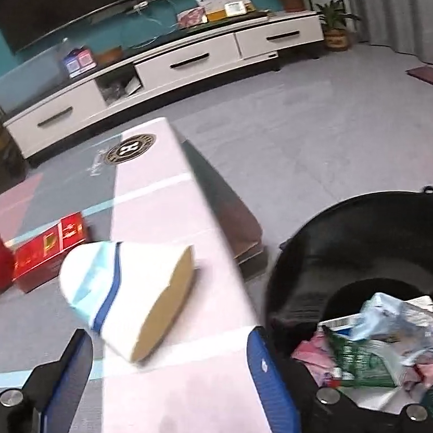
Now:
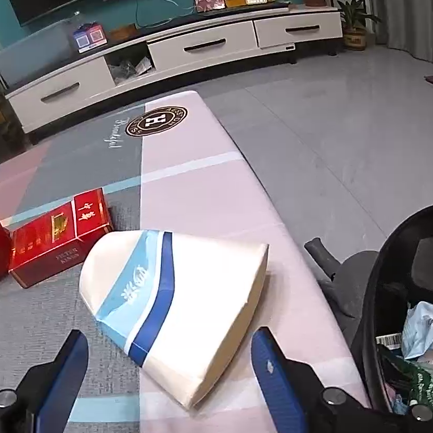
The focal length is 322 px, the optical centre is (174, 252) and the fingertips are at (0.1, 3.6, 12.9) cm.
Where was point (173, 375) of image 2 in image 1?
[119, 338]
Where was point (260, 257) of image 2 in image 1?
[181, 254]
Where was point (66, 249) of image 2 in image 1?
[55, 260]
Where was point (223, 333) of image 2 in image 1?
[150, 307]
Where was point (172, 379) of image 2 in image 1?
[120, 342]
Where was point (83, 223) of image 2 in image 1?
[66, 239]
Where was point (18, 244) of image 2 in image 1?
[19, 259]
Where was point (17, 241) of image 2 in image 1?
[18, 257]
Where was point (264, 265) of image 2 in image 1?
[188, 261]
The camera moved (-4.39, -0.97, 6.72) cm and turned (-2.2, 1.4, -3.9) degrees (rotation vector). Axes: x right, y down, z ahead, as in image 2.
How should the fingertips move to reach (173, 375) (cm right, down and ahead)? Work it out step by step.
Same point in image 1: (119, 338)
Lens distortion: small
Corrected for the turn = (119, 338) rotated by (2.2, -1.4, 3.9) degrees = (106, 321)
Shift in x = 106 − 173 = -67 px
Pixels from centre = 106 − 174 = -68 px
Depth = (focal length × move right − pixels from centre × move ahead) / shift = (322 × (-4.39) − (-68) × 6.72) / (-67) = (-1413.58 − (-456.96)) / (-67) = -956.62 / (-67) = 14.3 cm
Right of the camera ≈ -0.1 cm
Down from the camera ≈ 5.7 cm
Offset = (right, down, depth) − fingertips = (-0.1, 5.7, 14.3) − (0.1, 3.6, 12.9) = (-0.2, 2.1, 1.4) cm
Is that point where the fingertips would close? no
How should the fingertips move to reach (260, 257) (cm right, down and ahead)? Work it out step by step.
Same point in image 1: (181, 254)
Lens distortion: small
Corrected for the turn = (181, 254) rotated by (2.2, -1.4, 3.9) degrees = (173, 242)
Shift in x = 173 − 260 = -87 px
Pixels from centre = 173 − 174 = -1 px
Depth = (focal length × move right − pixels from centre × move ahead) / shift = (322 × (-4.39) − (-1) × 6.72) / (-87) = (-1413.58 − (-6.72)) / (-87) = -1406.86 / (-87) = 16.2 cm
Right of the camera ≈ 4.5 cm
Down from the camera ≈ 0.3 cm
Offset = (right, down, depth) − fingertips = (4.5, 0.3, 16.2) − (0.1, 3.6, 12.9) = (4.4, -3.3, 3.3) cm
Is that point where the fingertips would close? no
